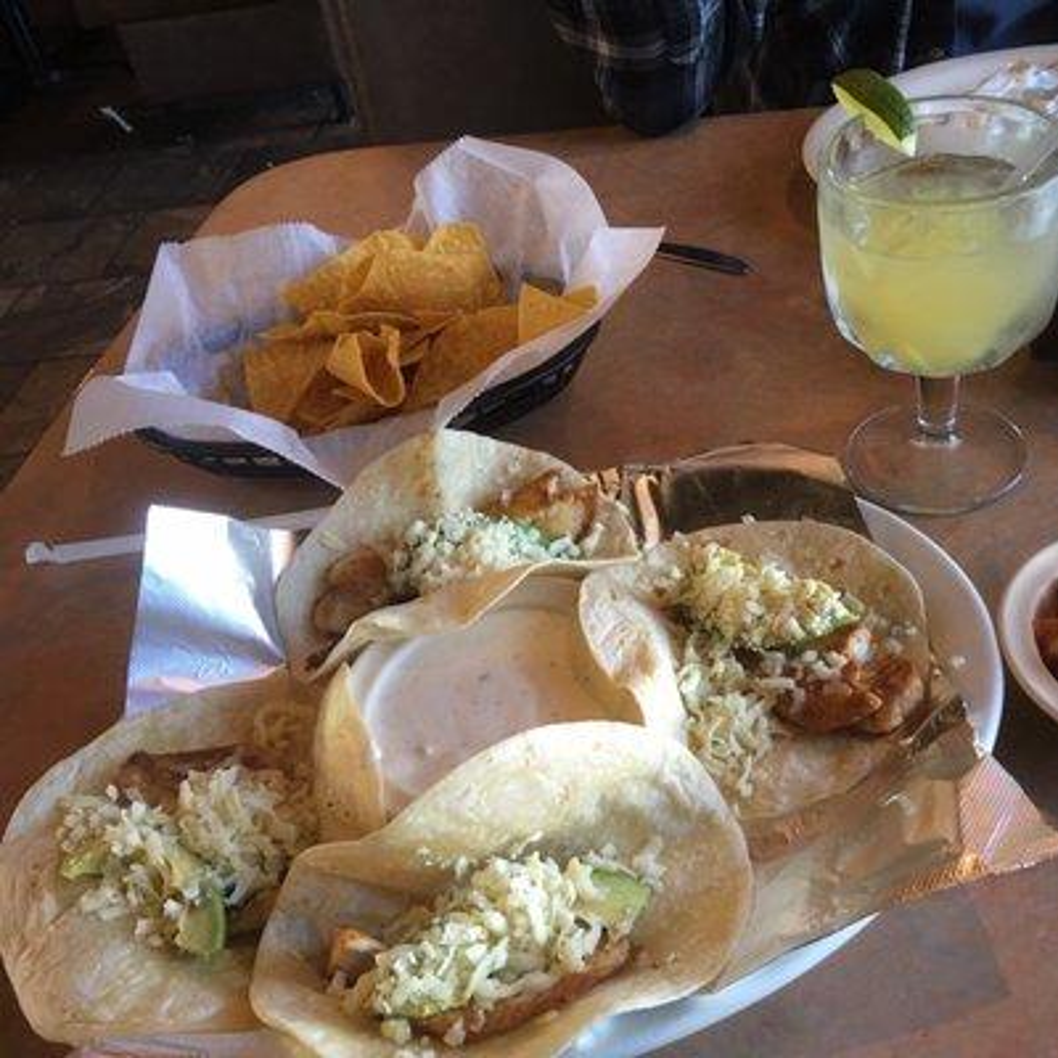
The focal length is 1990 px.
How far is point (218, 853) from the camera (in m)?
0.640
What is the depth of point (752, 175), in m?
1.042
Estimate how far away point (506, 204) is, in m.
0.946
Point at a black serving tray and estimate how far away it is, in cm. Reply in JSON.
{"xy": [472, 419], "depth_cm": 83.8}
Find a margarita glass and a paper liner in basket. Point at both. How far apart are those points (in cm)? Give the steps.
Margarita glass: pixel (940, 286), depth ~ 74.6 cm
Paper liner in basket: pixel (276, 255), depth ~ 93.2 cm
Difference in the image plane ~ 29.2 cm
Depth difference = 93.2 - 74.6 = 18.6 cm
Total distance = sqrt(difference in the image plane**2 + depth difference**2) = sqrt(29.2**2 + 18.6**2) = 34.6 cm
